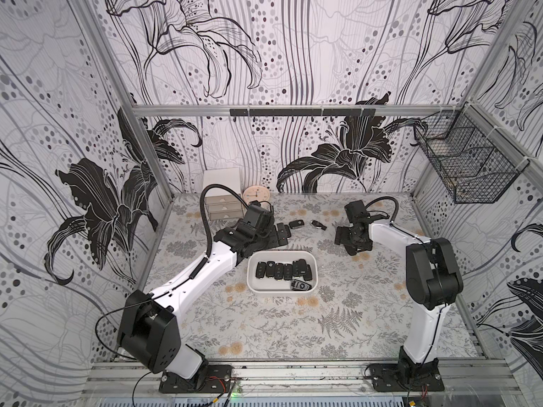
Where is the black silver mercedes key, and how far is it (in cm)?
(316, 223), 110.7 cm
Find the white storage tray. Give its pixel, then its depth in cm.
(267, 284), 94.3 cm
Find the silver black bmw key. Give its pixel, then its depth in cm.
(296, 284), 92.7 cm
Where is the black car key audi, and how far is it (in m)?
(300, 266), 0.967 m
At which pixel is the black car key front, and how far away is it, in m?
(278, 268), 0.968 m
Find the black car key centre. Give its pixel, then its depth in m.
(288, 269), 0.960 m
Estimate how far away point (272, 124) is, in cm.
101.0
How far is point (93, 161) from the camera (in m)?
0.769
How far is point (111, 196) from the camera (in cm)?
84.9
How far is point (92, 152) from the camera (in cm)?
76.0
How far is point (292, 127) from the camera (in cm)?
101.4
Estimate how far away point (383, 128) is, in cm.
102.4
